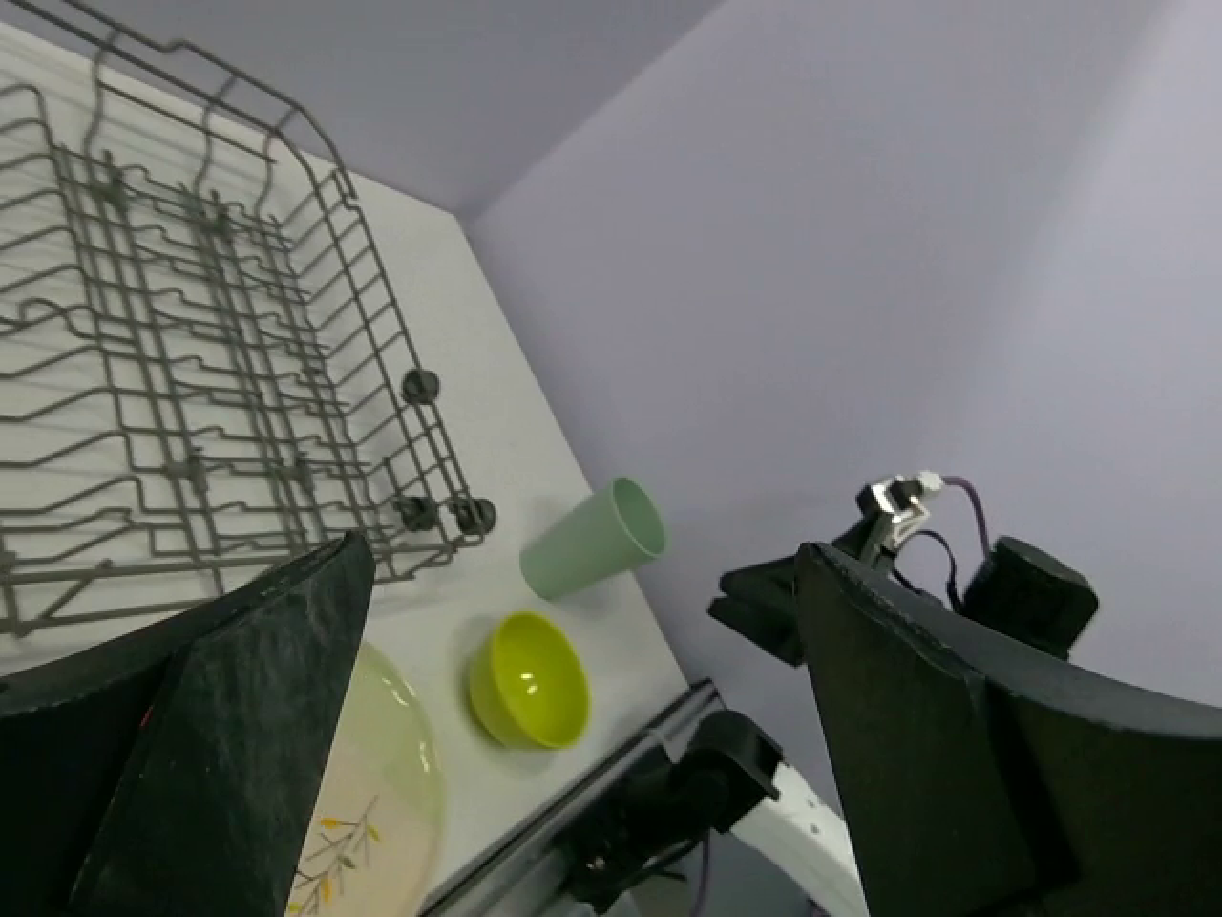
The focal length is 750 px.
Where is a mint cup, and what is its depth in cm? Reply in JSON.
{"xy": [613, 533], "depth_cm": 67.6}
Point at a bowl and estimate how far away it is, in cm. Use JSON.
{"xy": [527, 686], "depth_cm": 62.4}
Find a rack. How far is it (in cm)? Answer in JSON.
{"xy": [218, 392], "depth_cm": 53.8}
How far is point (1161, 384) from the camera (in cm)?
72.0
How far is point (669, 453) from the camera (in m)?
0.943
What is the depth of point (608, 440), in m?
0.979
